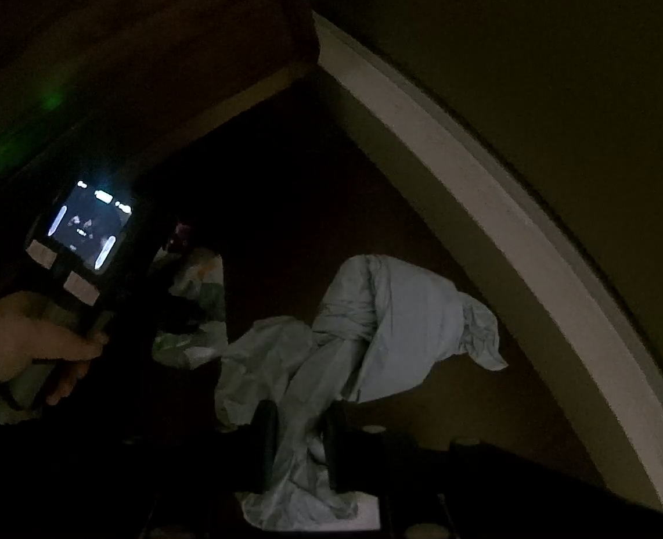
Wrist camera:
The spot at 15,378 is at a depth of 252 millimetres.
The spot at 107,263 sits 264 millimetres from the camera.
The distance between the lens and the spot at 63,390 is 290 millimetres.
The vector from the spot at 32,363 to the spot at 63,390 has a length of 41 millimetres.
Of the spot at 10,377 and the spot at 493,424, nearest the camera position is the spot at 10,377.
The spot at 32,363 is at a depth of 261 millimetres.
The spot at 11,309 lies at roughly 246 millimetres from the camera.
